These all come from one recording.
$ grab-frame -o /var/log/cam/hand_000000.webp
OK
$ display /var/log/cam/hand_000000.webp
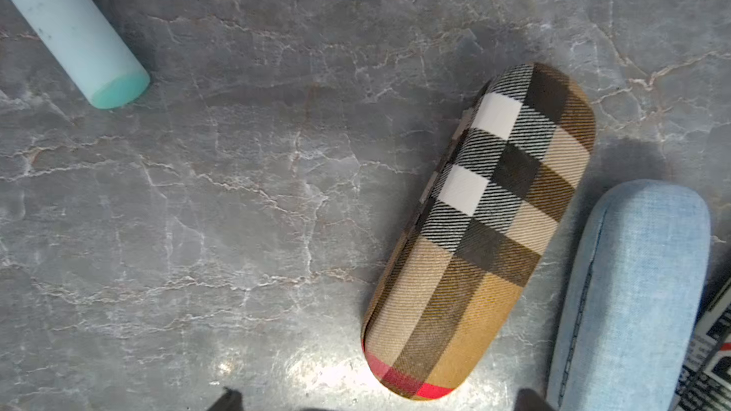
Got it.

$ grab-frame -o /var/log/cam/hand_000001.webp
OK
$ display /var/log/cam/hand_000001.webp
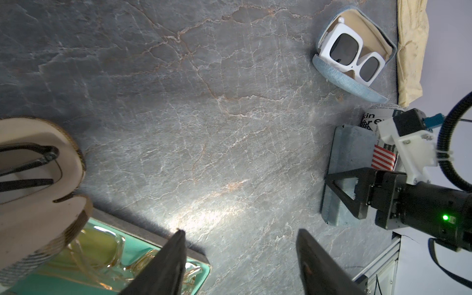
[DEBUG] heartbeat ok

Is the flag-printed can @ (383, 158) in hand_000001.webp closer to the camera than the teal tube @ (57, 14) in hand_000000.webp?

no

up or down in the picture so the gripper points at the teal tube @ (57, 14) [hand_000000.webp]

up

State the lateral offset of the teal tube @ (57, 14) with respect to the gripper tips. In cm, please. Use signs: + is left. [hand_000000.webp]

12.1

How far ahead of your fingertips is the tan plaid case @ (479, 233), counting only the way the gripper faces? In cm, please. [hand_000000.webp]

6.6

